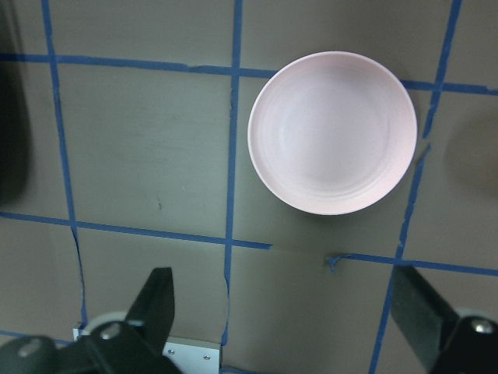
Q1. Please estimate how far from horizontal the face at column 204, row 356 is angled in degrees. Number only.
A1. 1

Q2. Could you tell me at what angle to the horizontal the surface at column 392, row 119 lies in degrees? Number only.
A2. 36

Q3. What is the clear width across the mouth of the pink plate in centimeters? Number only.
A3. 18.6

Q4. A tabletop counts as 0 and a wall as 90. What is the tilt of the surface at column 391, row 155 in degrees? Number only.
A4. 40

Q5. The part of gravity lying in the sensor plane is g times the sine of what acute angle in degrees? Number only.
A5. 21

